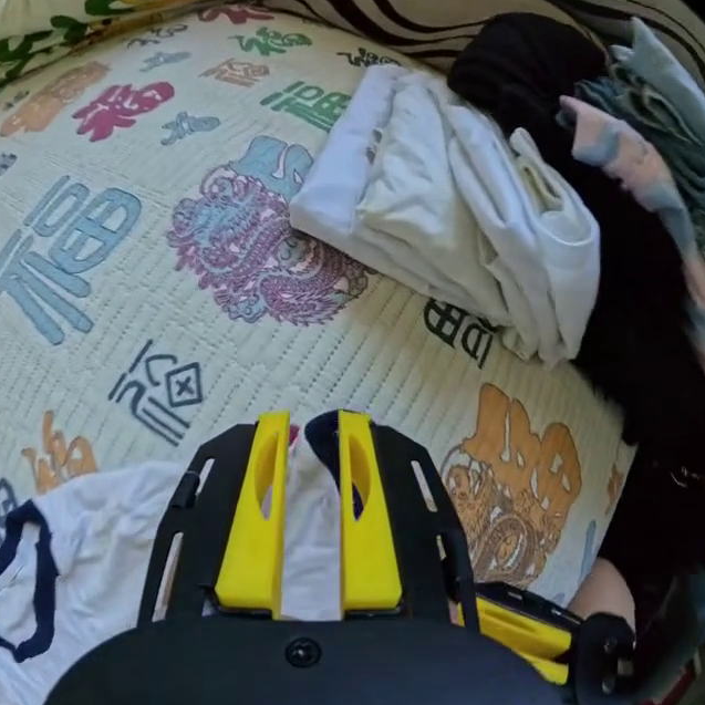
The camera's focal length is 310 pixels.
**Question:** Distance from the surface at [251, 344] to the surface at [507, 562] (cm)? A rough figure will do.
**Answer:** 30 centimetres

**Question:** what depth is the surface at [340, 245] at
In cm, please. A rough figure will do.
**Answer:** 24 centimetres

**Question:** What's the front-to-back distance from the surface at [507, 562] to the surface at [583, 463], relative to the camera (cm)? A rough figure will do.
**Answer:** 5 centimetres

